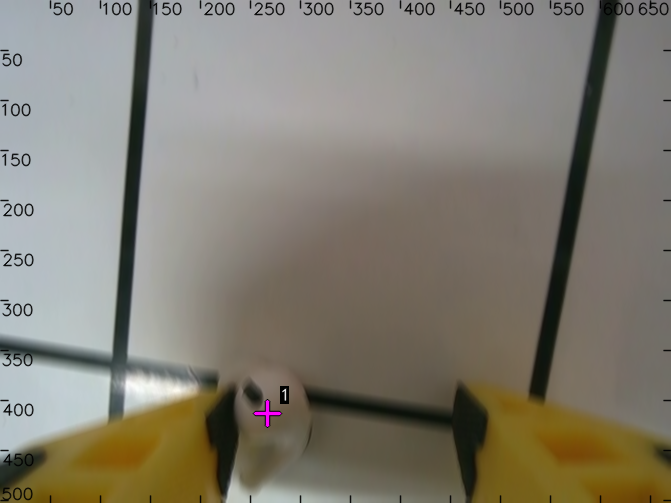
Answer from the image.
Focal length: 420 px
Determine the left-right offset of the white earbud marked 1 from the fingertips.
left: 1.7 cm
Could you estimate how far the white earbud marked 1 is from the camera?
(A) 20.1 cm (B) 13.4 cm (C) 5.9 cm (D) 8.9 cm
(D)
